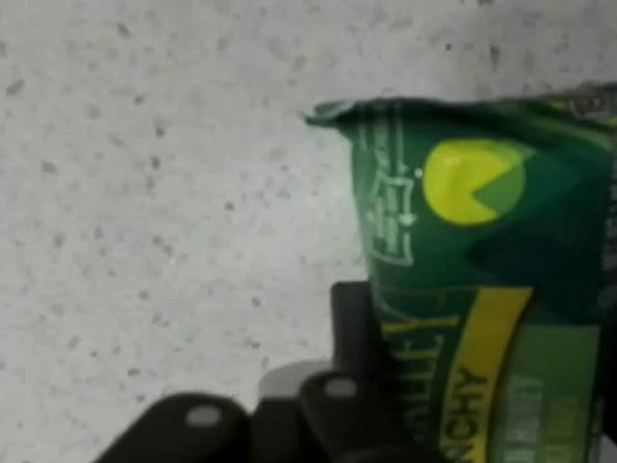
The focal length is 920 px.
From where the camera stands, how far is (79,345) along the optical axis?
186 millimetres

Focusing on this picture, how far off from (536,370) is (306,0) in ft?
0.242

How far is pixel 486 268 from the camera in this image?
0.133 metres

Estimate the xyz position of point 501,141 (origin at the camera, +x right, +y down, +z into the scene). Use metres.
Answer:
(0.026, -0.012, 0.125)

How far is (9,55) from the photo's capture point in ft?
0.518

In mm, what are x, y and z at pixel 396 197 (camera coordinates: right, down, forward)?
(13, -5, 132)

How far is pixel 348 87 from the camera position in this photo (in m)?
0.170

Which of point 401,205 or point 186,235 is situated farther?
point 186,235

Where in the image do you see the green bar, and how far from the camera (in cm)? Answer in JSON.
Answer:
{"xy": [487, 239], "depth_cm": 13.1}

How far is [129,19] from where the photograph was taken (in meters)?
0.158

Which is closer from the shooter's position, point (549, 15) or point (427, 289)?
point (427, 289)

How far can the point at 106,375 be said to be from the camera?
190mm

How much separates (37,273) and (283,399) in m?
0.070

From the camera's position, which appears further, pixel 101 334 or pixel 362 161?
pixel 101 334

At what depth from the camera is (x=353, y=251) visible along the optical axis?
185 millimetres

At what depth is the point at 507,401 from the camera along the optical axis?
5.63 inches

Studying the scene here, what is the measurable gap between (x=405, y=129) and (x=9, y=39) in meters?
0.072

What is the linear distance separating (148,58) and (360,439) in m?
0.084
